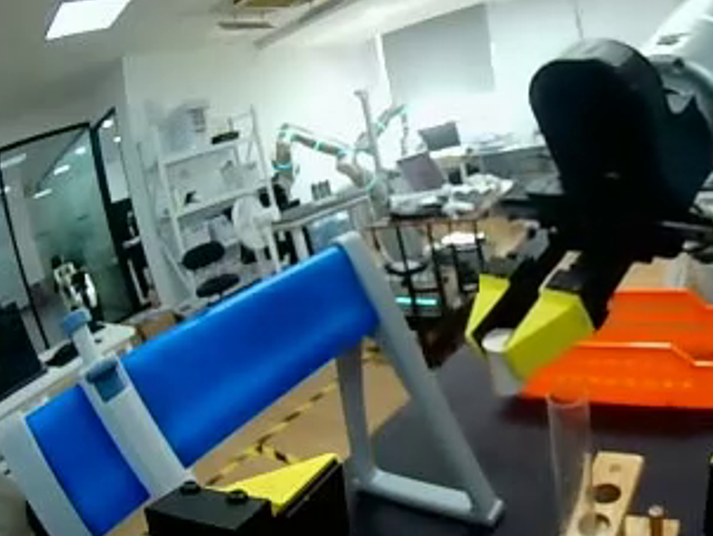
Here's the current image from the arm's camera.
Depth estimate for pixel column 135, row 303, please. -> approx. 18.7 ft
distance from camera to the test tube? It may not be in the frame, in which case answer "unknown". -> approx. 0.7 ft
Pixel column 253, row 338 — depth? -> approx. 1.0 ft
